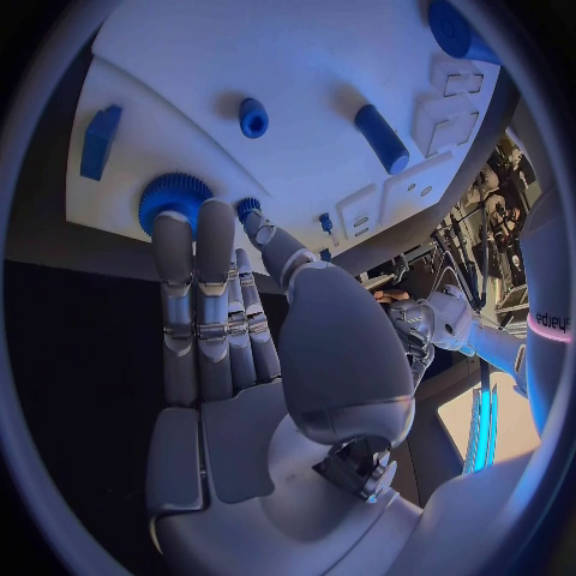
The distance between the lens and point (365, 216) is 20.1cm.
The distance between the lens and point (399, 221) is 26.0cm.
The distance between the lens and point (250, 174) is 9.6cm.
